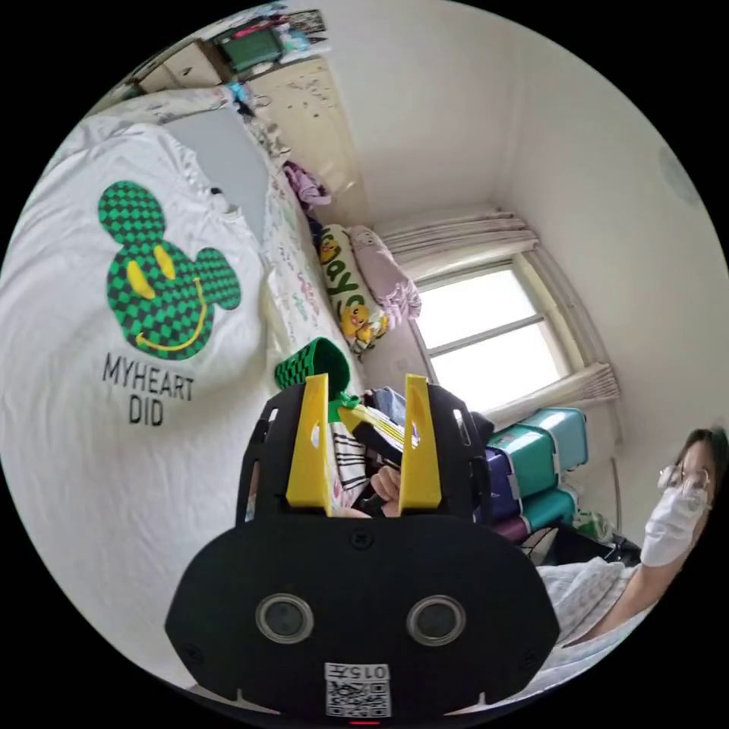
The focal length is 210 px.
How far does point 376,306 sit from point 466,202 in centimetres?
297.8

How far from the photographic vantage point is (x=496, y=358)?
256.1 cm

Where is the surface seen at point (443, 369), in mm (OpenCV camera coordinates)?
(999, -29, 2673)

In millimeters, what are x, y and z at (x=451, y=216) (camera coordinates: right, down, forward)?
(1378, -2519, 2751)

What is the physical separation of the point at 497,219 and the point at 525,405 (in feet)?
9.66

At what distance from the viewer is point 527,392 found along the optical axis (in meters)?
2.34

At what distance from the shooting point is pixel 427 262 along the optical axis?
2522mm

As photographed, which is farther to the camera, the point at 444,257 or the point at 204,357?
the point at 444,257

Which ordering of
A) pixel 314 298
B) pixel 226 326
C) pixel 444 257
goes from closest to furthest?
pixel 226 326 → pixel 314 298 → pixel 444 257

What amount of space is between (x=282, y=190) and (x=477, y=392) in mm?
2957

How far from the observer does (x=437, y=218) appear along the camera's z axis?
2.77 meters

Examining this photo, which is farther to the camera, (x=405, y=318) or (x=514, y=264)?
(x=514, y=264)

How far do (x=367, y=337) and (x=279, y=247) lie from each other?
3.983 ft

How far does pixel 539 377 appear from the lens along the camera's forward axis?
234.1 cm

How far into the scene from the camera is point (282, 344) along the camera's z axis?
1.944 ft

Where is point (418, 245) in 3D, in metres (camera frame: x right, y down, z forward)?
(0.712, -1.735, 2.595)

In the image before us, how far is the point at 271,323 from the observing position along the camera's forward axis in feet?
1.82

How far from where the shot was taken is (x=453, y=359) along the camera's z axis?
2675 millimetres

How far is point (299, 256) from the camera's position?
118.1cm

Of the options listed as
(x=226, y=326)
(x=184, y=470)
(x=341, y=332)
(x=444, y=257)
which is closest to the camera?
(x=184, y=470)

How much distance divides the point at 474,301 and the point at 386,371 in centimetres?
174.4

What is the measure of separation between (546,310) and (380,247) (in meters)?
2.72
